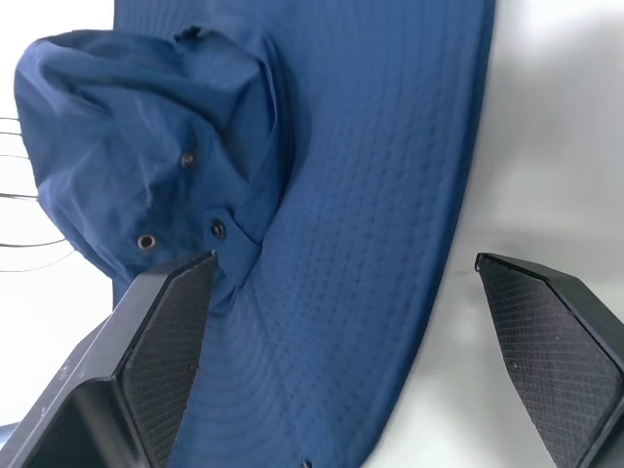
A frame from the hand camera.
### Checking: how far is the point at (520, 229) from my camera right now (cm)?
~9.1cm.

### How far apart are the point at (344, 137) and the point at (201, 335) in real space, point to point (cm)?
~7.6cm.

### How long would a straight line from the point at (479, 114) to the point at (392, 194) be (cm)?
~2.9cm.

